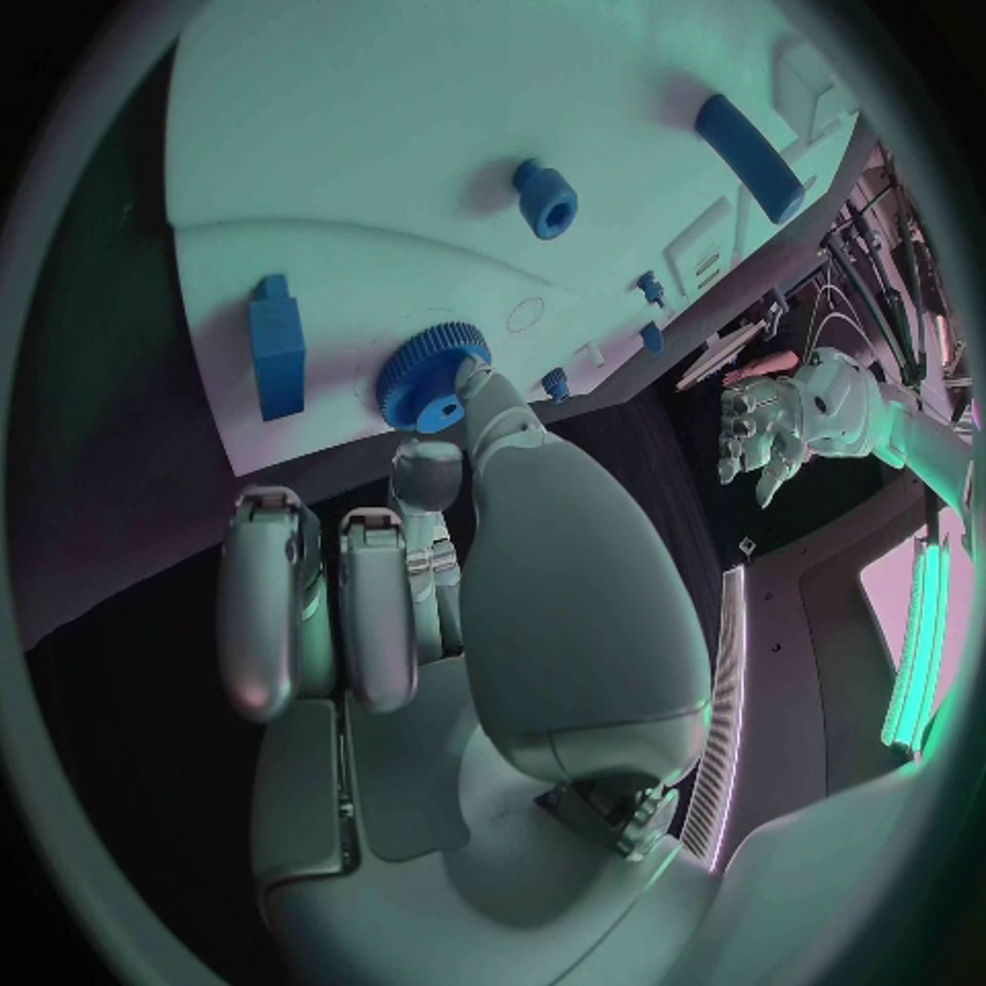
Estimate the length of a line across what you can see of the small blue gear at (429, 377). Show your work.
Real size ≈ 5.0 cm
Edges: (404, 428), (457, 323)
Size in pixels = √((457 − 404)² + (428 − 323)²) = 118 px
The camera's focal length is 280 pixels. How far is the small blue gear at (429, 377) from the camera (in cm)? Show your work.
Depth = focal length × real size ÷ size in pixels = 280 × 5.0 ÷ 118 = 11.9 cm
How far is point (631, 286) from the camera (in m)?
0.154
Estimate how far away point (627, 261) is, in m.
0.125
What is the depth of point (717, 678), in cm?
132.5
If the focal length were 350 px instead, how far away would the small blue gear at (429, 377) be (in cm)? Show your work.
Depth = focal length × real size ÷ size in pixels = 350 × 5.0 ÷ 118 = 14.8 cm
